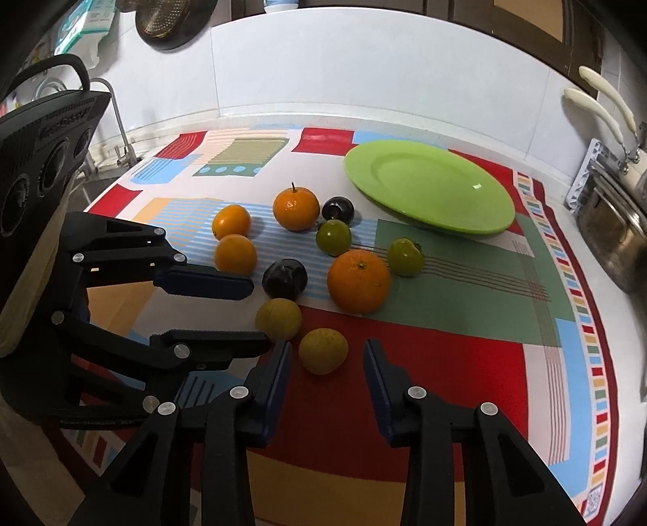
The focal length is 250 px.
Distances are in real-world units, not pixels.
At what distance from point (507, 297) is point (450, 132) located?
29.8 cm

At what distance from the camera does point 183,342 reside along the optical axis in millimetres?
93

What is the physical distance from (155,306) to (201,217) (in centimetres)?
11.1

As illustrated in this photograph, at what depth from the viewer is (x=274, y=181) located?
0.904ft

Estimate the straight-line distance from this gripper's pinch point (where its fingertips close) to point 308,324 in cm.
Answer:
3.3

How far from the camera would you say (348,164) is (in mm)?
266

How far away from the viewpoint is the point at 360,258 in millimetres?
150

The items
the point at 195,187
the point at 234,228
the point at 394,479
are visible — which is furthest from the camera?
the point at 195,187

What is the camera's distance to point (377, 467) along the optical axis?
102 mm

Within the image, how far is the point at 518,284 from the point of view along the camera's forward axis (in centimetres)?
18.2

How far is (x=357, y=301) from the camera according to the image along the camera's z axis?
14.6 centimetres

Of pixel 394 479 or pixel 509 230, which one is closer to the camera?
pixel 394 479

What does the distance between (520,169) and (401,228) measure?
0.318 meters

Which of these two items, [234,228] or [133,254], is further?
[234,228]

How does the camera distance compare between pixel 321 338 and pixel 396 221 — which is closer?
pixel 321 338

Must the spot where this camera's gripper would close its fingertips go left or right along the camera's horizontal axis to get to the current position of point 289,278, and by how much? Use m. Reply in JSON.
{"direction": "left", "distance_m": 0.025}

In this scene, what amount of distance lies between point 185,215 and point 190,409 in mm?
234

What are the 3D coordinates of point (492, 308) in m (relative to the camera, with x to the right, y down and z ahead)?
(0.132, 0.024, 0.166)

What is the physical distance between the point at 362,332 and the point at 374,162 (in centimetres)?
23.1

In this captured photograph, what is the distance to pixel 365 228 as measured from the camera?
0.222 m

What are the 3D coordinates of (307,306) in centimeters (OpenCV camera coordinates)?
(-1.3, 1.9, 16.7)

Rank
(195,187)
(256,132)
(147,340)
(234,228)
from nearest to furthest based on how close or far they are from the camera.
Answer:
1. (147,340)
2. (234,228)
3. (195,187)
4. (256,132)

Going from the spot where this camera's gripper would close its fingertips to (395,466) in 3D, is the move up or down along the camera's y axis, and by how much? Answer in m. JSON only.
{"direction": "down", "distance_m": 0.064}

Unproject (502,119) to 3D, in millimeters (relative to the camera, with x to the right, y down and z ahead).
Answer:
(291, -263, 271)

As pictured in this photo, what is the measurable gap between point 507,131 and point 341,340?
1.433 feet

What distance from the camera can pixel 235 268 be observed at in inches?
6.45

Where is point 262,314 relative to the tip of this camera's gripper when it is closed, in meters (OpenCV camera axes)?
(-0.039, -0.015, 0.010)
